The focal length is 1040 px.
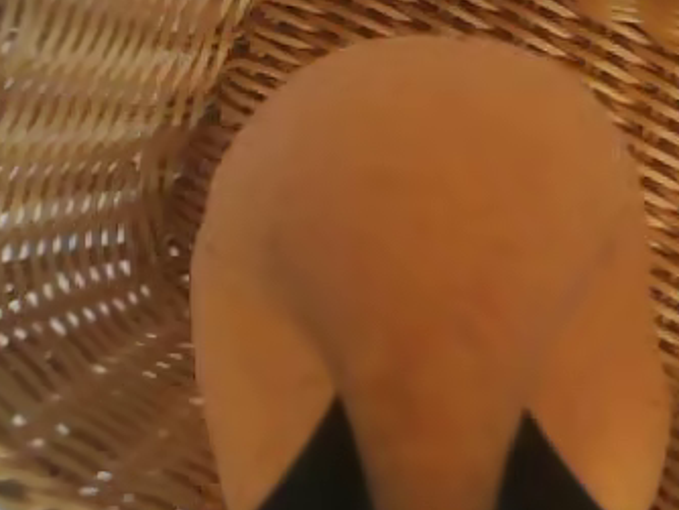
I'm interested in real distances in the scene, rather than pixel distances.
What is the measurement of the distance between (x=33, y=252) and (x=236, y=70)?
0.072 m

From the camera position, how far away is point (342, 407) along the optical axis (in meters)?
0.105

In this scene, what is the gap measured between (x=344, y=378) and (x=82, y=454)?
16.1cm

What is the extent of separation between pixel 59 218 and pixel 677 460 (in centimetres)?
17.2

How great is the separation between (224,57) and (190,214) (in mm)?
45

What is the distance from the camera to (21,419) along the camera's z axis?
0.826 ft

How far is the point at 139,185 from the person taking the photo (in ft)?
0.973

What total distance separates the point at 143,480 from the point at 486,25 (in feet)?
0.462

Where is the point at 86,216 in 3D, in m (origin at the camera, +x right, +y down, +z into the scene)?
(-0.068, -0.011, 0.288)

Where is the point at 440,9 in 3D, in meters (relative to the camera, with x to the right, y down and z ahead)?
(0.027, -0.066, 0.273)

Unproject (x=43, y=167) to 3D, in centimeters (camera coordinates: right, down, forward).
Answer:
(-7.4, -2.2, 26.8)

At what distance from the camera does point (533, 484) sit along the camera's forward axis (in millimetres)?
91

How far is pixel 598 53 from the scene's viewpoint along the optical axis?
26.2 centimetres

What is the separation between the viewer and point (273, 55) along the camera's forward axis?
0.288 metres

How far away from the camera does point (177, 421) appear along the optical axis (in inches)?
10.48

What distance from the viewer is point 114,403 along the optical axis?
26.5 centimetres

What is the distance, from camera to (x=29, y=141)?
259 mm

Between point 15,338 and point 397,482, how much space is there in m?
0.196
